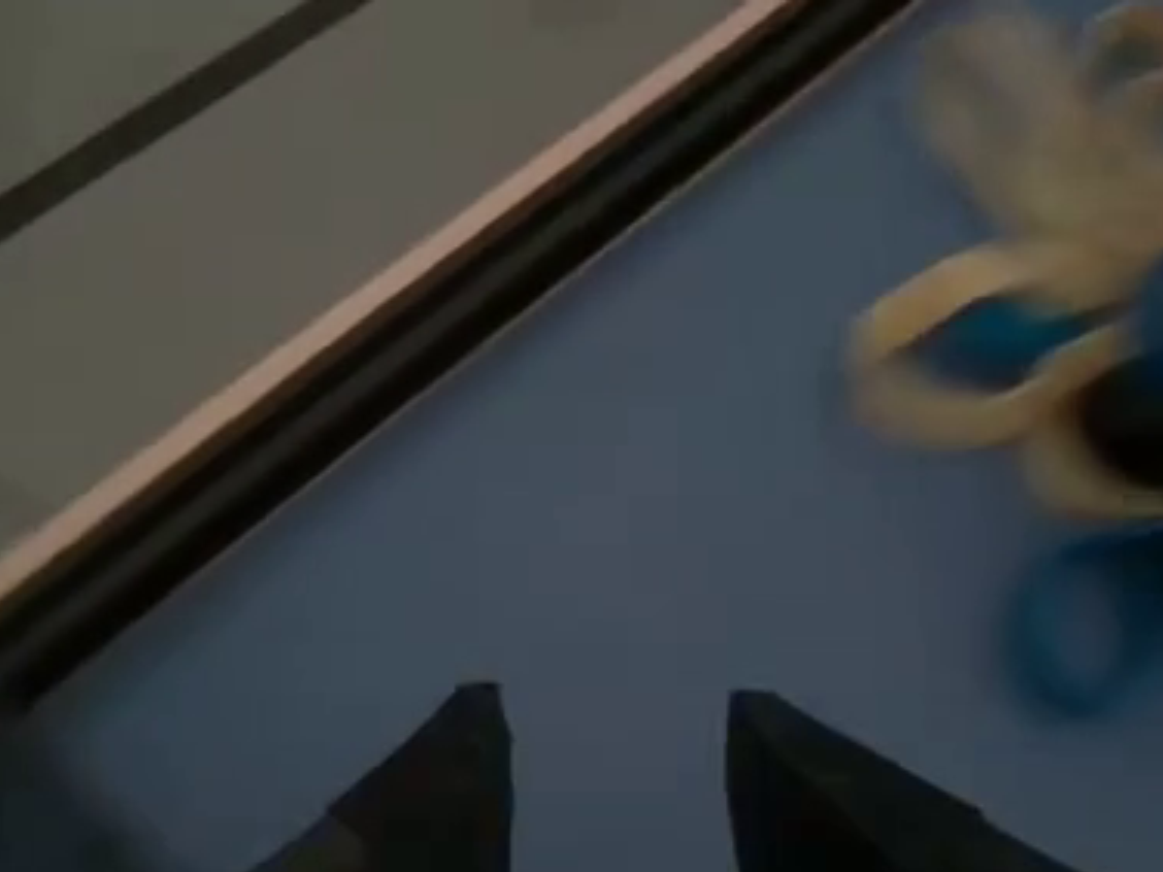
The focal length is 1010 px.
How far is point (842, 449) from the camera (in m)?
0.292
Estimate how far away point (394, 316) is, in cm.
28.8
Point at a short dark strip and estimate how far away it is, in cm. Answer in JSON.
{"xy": [17, 654], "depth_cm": 25.2}
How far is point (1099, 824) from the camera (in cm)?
25.2
